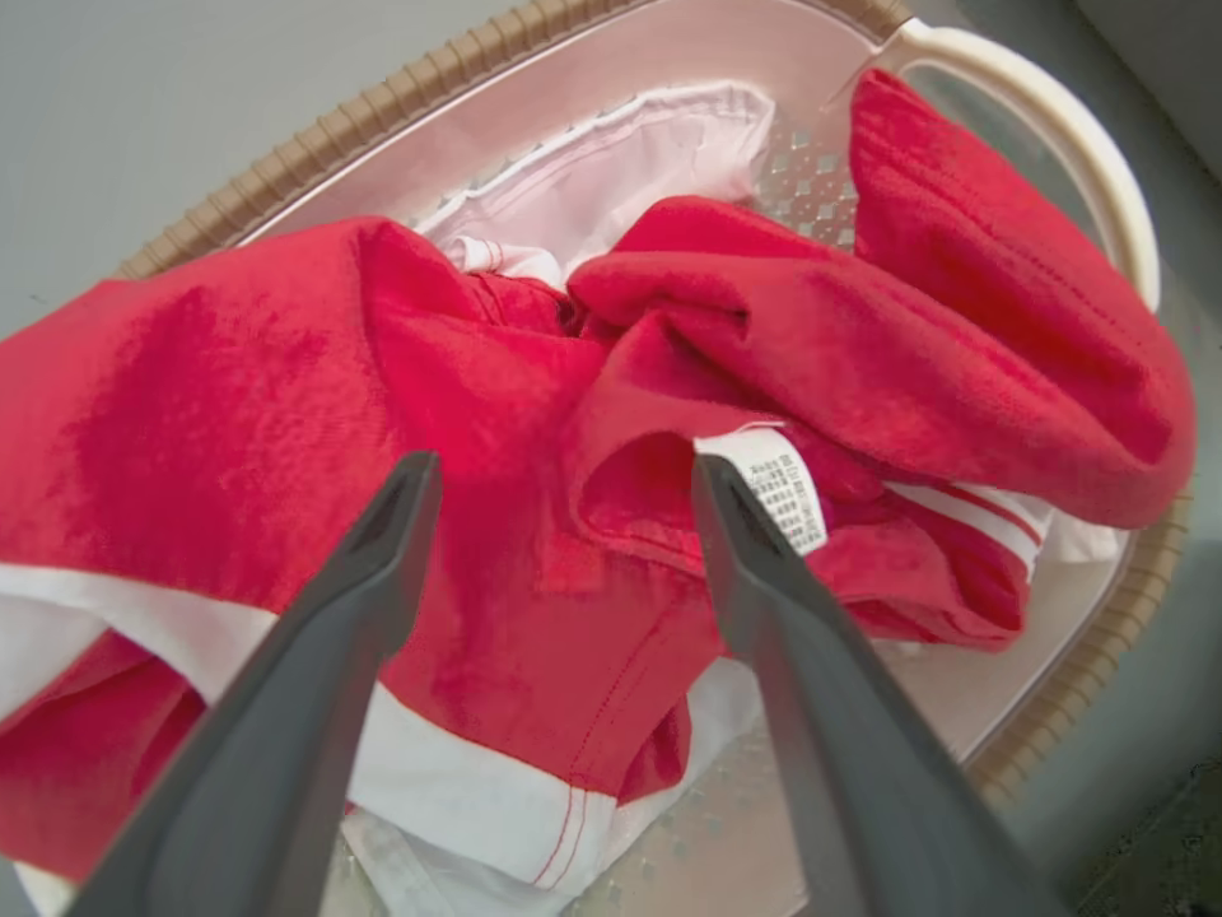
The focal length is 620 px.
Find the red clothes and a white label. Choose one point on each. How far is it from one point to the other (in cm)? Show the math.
Red clothes: pixel (243, 406), depth ≈ 13.1 cm
White label: pixel (784, 480), depth ≈ 13.8 cm
Gap in the image plane ≈ 11.9 cm
Depth gap = 13.8 - 13.1 = 0.7 cm
Distance = sqrt(gap in the image plane^2 + depth gap^2) = sqrt(11.9^2 + 0.7^2) = 11.9 cm
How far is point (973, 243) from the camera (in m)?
0.143
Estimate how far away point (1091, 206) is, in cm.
16.4
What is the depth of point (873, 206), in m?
0.157
